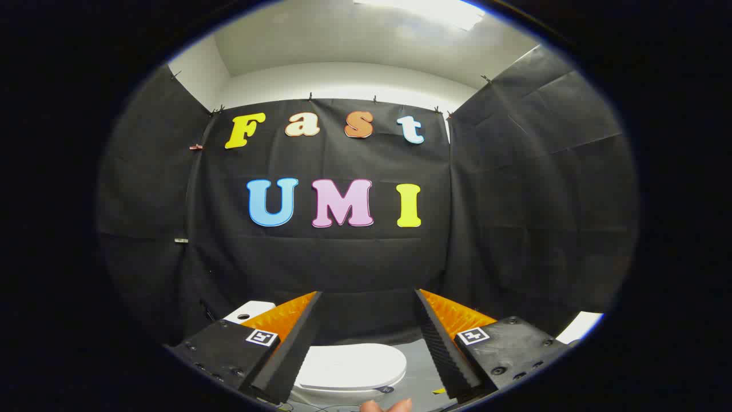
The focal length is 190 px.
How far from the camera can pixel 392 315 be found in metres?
1.096

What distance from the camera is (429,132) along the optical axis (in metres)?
1.366

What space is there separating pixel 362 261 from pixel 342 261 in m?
0.123

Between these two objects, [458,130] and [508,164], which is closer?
[508,164]

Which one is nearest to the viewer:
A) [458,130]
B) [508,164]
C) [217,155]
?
[508,164]

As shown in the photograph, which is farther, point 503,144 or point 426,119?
point 426,119

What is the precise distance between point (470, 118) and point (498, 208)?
0.830 metres

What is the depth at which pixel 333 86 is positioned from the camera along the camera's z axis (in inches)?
50.52

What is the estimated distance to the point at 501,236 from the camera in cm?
84.7

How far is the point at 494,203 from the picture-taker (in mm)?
924

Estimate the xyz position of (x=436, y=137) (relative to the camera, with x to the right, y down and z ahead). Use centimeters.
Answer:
(54.3, -73.0, 137.0)

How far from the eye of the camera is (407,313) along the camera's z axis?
1125 millimetres

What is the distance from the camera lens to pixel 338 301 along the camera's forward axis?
1020 mm

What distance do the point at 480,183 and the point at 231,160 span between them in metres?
1.676

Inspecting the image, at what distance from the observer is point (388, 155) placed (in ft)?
4.105

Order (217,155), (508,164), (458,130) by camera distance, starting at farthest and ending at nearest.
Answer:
(458,130) > (217,155) > (508,164)

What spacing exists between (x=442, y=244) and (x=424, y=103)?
1.471 m

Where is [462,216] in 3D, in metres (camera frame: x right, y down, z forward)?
(0.632, 0.018, 1.193)

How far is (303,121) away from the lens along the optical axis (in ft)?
3.777

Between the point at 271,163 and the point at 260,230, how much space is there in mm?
489

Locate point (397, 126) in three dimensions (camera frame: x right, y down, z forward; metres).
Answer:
(0.209, -0.784, 1.319)

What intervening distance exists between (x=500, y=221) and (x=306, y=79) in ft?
6.707
